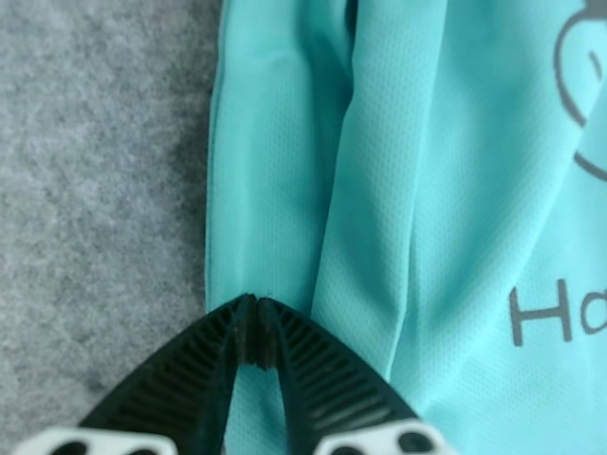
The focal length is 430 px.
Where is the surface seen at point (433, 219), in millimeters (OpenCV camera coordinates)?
(38, -1, 119)

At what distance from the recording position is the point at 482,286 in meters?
0.116

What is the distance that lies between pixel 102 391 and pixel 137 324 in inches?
0.88

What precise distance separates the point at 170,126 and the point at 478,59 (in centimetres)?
8.8

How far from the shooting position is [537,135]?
0.371 feet

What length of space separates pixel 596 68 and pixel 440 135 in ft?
0.146

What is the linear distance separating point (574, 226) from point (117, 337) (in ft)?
0.455

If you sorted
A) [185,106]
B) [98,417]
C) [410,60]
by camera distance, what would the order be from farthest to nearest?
[185,106] → [410,60] → [98,417]

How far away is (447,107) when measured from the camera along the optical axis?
4.71 inches

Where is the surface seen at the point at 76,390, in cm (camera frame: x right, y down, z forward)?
(-6.4, 4.9, 12.6)

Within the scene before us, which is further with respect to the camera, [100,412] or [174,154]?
[174,154]

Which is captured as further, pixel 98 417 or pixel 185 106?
pixel 185 106

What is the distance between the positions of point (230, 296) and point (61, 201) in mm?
55

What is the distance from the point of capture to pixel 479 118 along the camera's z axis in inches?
4.70

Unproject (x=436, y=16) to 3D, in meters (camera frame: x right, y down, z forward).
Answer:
(0.034, -0.051, 0.106)

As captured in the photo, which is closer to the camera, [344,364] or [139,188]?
[344,364]

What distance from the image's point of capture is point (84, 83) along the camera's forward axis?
12.1 centimetres

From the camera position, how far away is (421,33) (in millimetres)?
102

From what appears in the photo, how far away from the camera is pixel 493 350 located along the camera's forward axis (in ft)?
0.412

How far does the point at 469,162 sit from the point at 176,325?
0.096m

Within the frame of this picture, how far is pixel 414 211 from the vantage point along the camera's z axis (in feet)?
0.382

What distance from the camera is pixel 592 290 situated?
0.129m

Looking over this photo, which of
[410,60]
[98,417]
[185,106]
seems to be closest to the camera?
[98,417]
